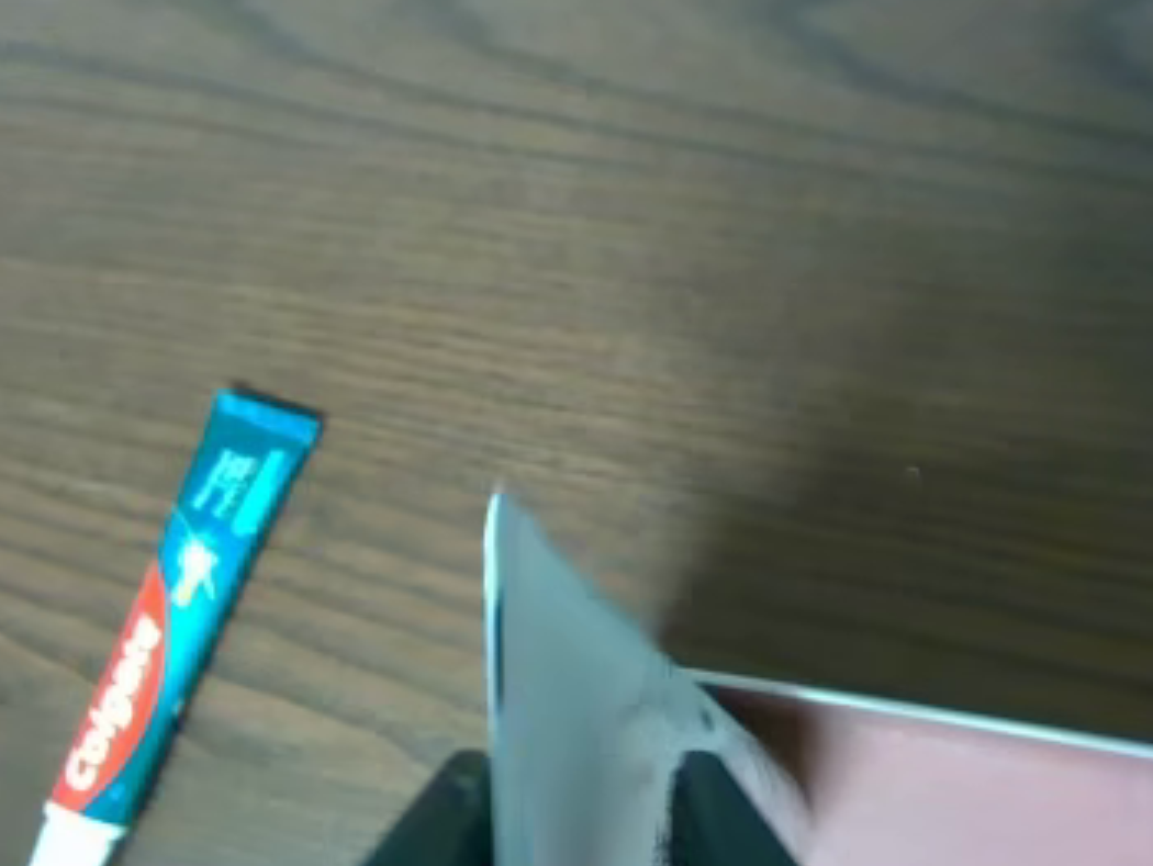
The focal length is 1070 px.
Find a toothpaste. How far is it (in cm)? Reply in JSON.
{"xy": [261, 433], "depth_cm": 31.5}
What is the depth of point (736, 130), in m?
0.322
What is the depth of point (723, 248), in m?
0.312
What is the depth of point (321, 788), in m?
0.292
